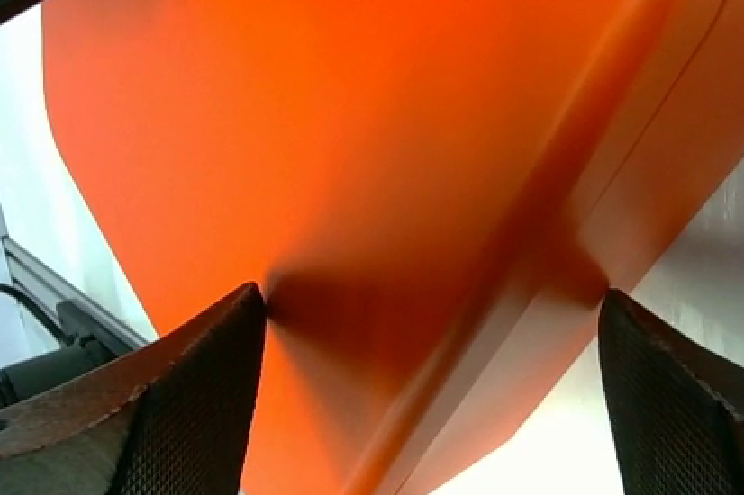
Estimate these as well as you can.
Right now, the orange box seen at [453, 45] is 0.071 m from the gripper tips.
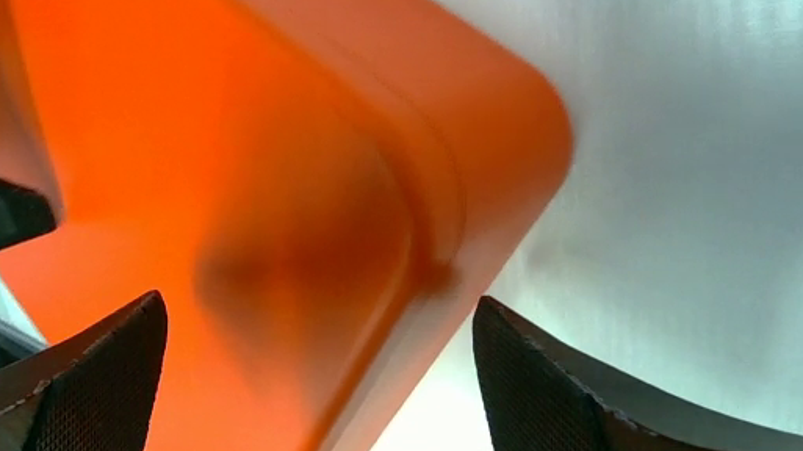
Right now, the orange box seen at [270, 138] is 0.048 m from the gripper tips.
